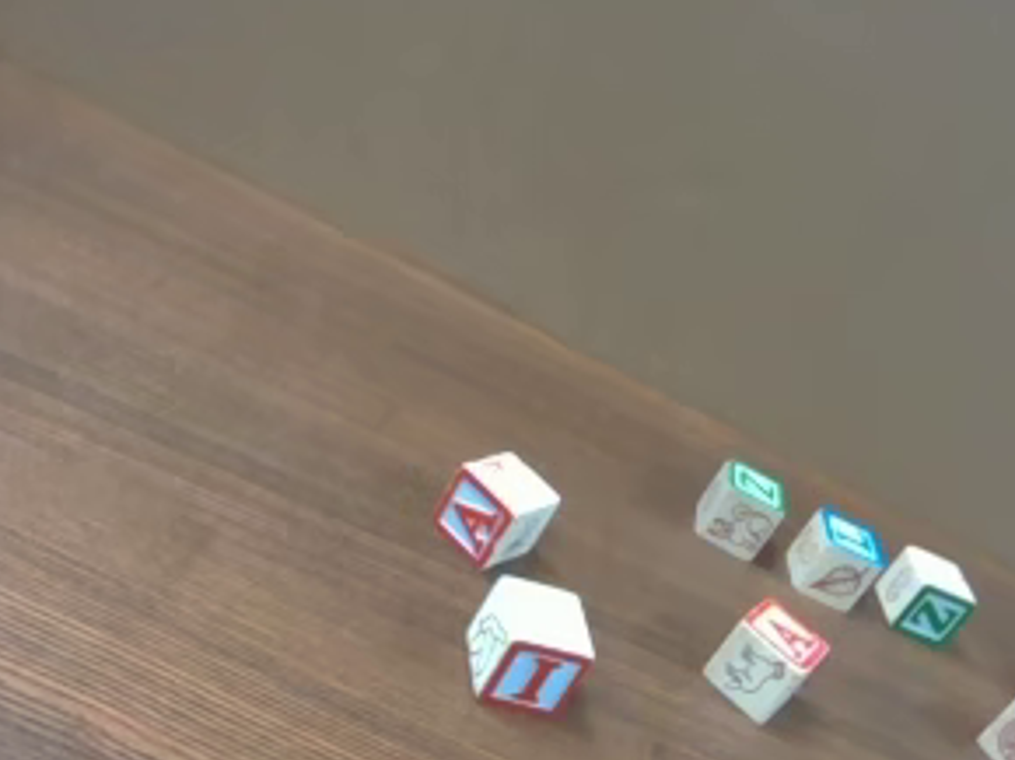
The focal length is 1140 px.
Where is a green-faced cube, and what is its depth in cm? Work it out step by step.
Position in the image: (925, 597)
Opposite edges: (892, 563), (956, 628)
Size in the image = √((956 − 892)² + (628 − 563)²) = 91 px
Physical size ≈ 4.1 cm
Depth = focal length × physical size / size in the image = 1140 × 4.1 / 91 = 51.4 cm
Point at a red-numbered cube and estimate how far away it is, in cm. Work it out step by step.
Position in the image: (498, 506)
Opposite edges: (459, 549), (530, 471)
Size in the image = √((530 − 459)² + (549 − 471)²) = 105 px
Physical size ≈ 3.9 cm
Depth = focal length × physical size / size in the image = 1140 × 3.9 / 105 = 42.3 cm
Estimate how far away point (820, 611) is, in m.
0.514
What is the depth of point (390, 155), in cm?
60.2
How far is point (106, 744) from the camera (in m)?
0.287
